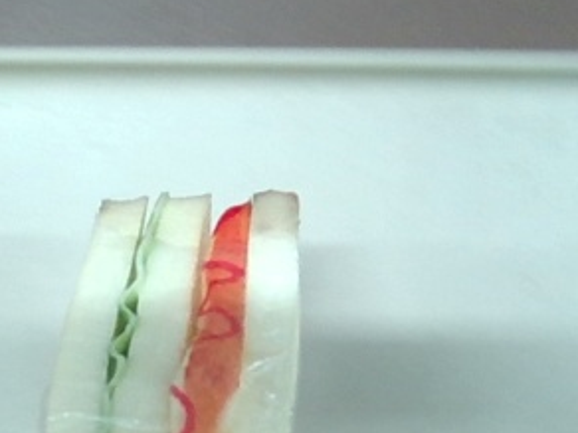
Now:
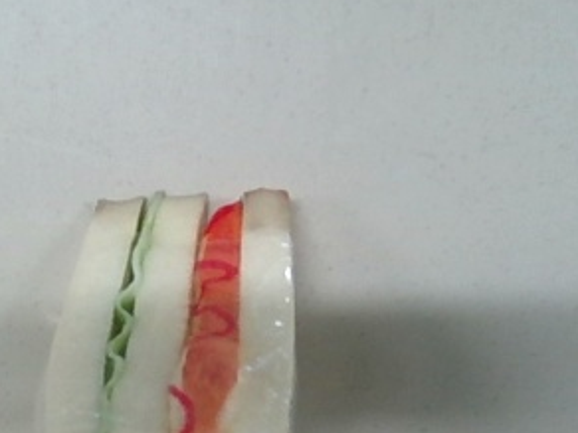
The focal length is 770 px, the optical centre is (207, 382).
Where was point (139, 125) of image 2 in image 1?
[331, 249]
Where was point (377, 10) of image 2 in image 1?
[506, 178]
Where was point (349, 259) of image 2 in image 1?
[472, 351]
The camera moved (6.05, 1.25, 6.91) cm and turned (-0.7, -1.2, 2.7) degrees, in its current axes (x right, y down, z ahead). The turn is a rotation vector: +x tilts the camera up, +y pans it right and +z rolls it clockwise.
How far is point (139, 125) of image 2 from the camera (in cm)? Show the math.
Same point in image 1: (331, 249)
Lens distortion: small
With the camera's turn undone = (331, 249) rotated by (0.7, 1.2, -2.7) degrees = (341, 233)
Disparity in x = 341 - 139 = 202 px
Pixels from centre = 341 - 207 = 134 px
Depth = (focal length * move right - pixels from centre * move ahead) / disparity = (770 * 6.05 - 134 * 6.91) / 202 = (4658.5 - 925.94) / 202 = 3732.56 / 202 = 18.5 cm
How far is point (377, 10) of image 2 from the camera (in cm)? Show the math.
Same point in image 1: (506, 178)
Lens distortion: small
With the camera's turn undone = (506, 178) rotated by (0.7, 1.2, -2.7) degrees = (515, 152)
Disparity in y = 152 - 10 = 142 px
Pixels from centre = 152 - 382 = -230 px
Depth = (focal length * move down - pixels from centre * move ahead) / disparity = (770 * 1.25 - (-230) * 6.91) / 142 = (962.5 - (-1589.3)) / 142 = 2551.8 / 142 = 18.0 cm
